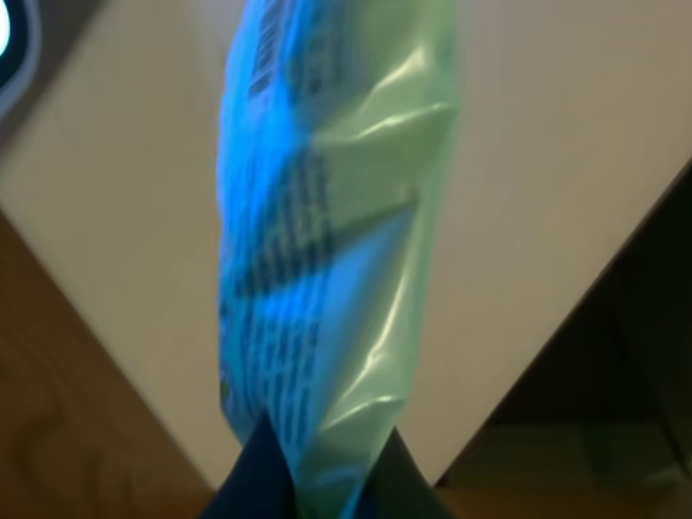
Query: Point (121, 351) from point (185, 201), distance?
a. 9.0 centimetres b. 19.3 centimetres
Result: b
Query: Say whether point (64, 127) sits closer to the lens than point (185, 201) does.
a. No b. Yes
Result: b
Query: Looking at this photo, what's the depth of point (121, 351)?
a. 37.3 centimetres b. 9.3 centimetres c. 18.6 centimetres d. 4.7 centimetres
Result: a
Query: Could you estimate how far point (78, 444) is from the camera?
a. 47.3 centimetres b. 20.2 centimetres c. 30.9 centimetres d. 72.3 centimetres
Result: c
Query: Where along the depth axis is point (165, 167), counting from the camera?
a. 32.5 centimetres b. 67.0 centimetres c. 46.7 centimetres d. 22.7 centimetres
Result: d
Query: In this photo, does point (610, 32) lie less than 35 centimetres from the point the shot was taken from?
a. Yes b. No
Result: a
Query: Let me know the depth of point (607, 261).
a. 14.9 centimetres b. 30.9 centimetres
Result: b
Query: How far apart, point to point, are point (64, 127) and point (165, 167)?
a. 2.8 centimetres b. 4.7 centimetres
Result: b
